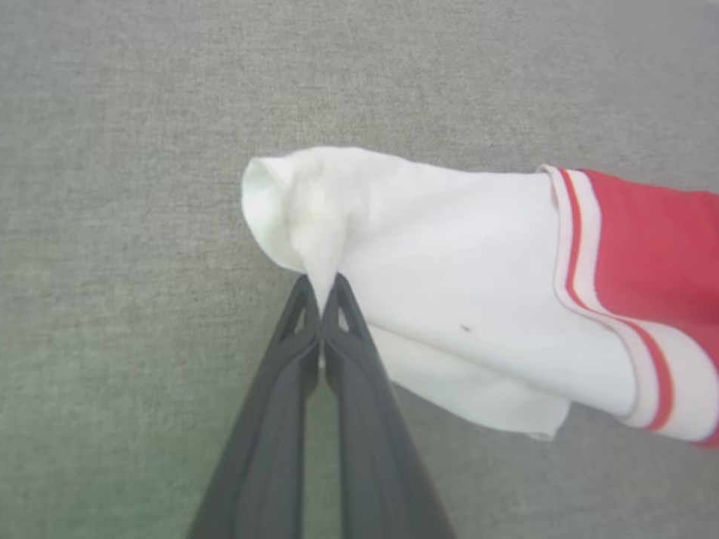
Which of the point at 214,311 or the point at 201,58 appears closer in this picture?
the point at 214,311

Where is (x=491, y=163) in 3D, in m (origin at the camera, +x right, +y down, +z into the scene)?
(0.055, -0.044, 0.155)

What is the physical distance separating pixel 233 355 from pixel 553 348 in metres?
0.105

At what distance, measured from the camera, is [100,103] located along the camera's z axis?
0.423 feet

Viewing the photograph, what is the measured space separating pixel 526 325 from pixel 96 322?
140mm

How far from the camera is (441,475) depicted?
115mm

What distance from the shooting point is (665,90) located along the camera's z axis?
0.655 ft

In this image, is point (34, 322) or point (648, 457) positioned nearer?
point (34, 322)

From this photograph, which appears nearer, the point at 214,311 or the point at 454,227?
the point at 214,311

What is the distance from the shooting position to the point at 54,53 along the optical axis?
5.24 inches

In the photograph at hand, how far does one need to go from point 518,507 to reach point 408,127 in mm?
142

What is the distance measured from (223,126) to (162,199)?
0.038m

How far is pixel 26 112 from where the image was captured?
122 millimetres

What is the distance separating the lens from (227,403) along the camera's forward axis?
108 millimetres

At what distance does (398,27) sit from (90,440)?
20.7 cm

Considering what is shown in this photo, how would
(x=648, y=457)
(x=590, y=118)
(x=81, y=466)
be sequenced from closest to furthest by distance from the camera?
1. (x=81, y=466)
2. (x=648, y=457)
3. (x=590, y=118)

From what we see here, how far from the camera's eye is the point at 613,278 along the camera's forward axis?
0.476 ft

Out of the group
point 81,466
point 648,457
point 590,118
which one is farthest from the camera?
point 590,118

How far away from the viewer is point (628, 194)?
0.160 m

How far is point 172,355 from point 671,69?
0.294 meters

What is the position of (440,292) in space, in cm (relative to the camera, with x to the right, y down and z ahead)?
(2.7, 0.8, 12.8)

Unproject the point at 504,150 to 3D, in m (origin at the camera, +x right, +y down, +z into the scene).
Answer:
(0.062, -0.051, 0.159)

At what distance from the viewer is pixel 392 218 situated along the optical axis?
13.1 cm
